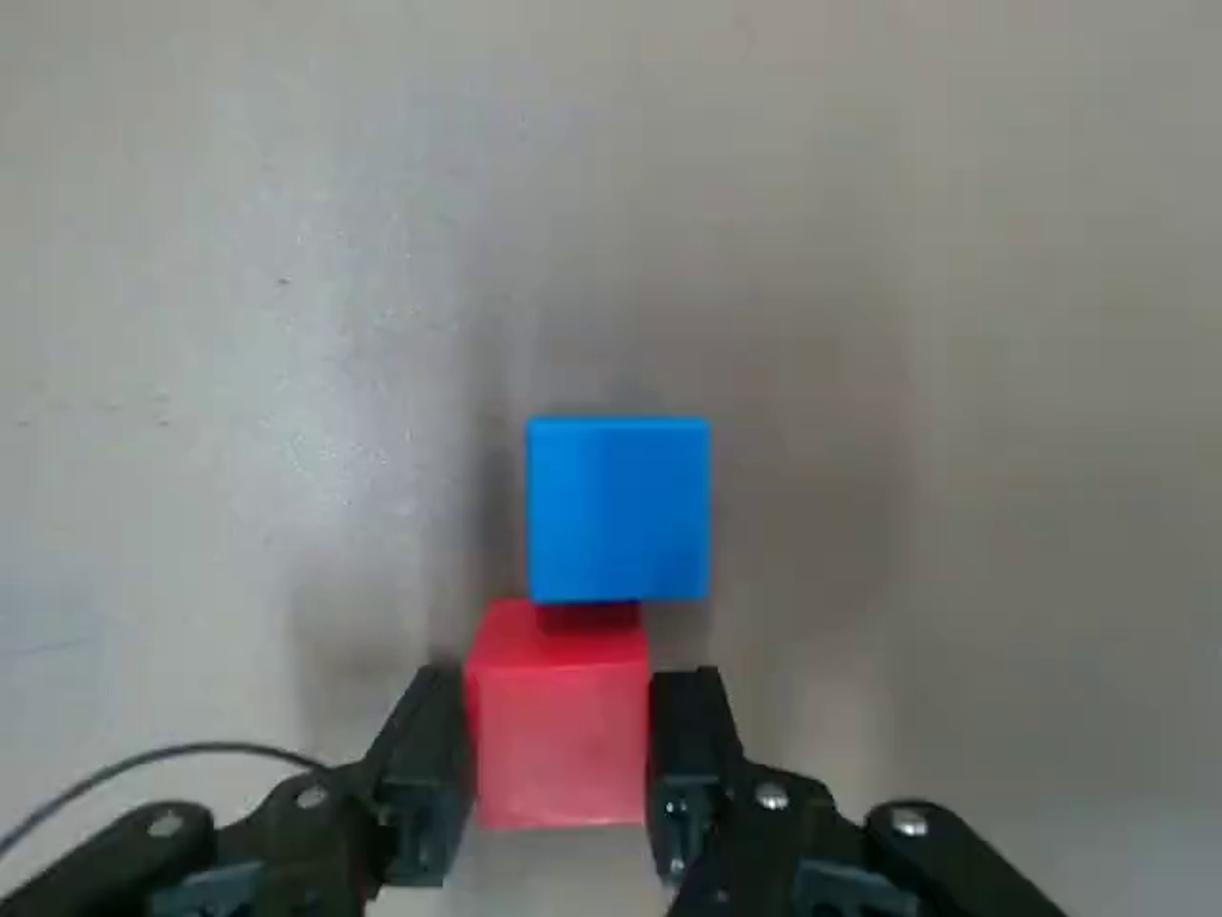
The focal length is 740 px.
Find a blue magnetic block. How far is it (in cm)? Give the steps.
Pixel: (615, 507)
Edge pixels: (526, 511), (711, 511)
Apparent size = 711 − 526 = 185 px
True size ≈ 3.5 cm
Depth = focal length × true size / apparent size = 740 × 3.5 / 185 = 14.0 cm
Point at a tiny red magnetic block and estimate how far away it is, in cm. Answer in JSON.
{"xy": [556, 736], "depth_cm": 13.2}
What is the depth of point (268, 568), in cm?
16.7
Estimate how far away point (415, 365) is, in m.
0.17
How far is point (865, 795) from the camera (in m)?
0.19
